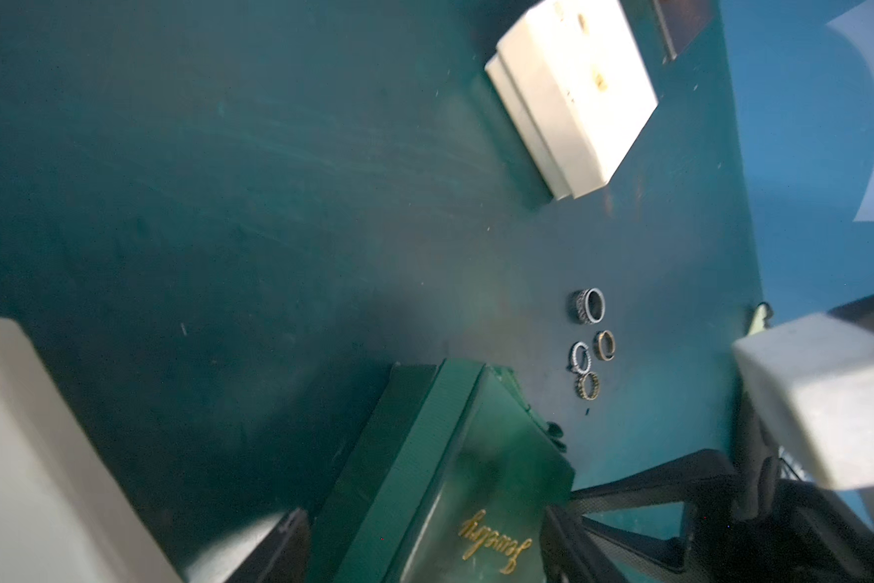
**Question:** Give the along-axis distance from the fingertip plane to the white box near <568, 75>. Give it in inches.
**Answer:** 5.2in

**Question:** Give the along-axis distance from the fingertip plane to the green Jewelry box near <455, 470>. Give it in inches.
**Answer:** 0.3in

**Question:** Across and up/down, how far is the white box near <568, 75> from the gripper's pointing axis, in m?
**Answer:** right 0.069m, up 0.112m

